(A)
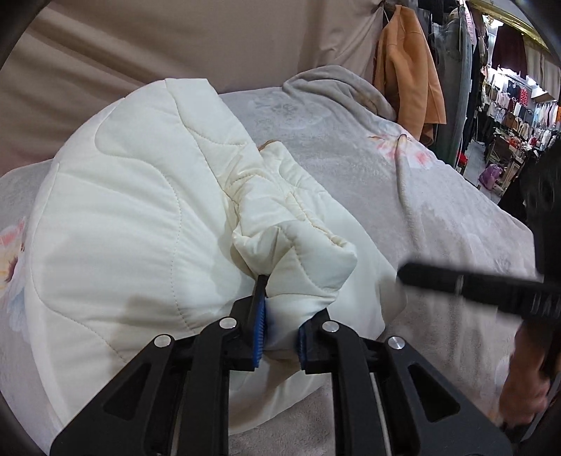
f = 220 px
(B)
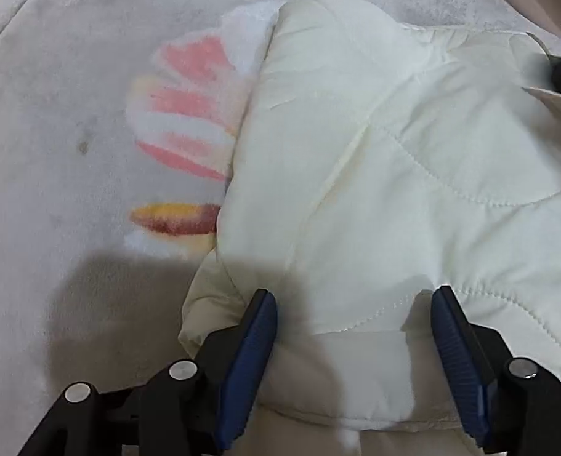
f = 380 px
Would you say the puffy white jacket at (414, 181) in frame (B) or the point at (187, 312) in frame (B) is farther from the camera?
puffy white jacket at (414, 181) in frame (B)
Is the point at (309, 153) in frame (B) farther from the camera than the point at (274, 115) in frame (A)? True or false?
false
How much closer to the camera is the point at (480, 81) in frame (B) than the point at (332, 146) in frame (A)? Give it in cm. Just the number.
21.3
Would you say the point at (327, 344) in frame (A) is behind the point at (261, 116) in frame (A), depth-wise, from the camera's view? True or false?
false
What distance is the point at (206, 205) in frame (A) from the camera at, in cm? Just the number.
14.5
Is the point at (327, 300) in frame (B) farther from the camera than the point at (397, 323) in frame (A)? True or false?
false
